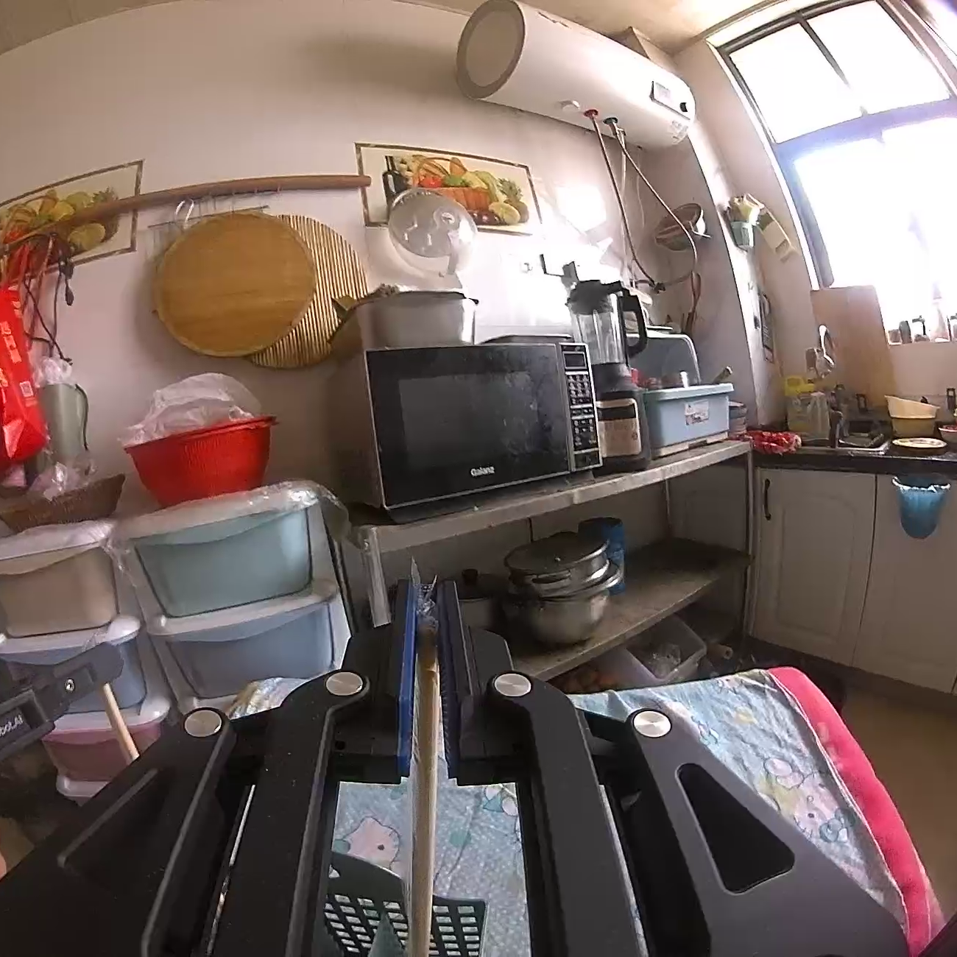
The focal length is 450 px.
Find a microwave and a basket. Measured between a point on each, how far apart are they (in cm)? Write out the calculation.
Microwave: at (439, 423), depth ~ 73.8 cm
Basket: at (202, 463), depth ~ 64.3 cm
Gap in the image plane ~ 37.5 cm
Depth gap = 73.8 - 64.3 = 9.5 cm
Distance = sqrt(gap in the image plane**2 + depth gap**2) = sqrt(37.5**2 + 9.5**2) = 38.7 cm
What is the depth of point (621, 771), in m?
0.06
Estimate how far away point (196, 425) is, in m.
0.70
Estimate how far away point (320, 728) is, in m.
0.07
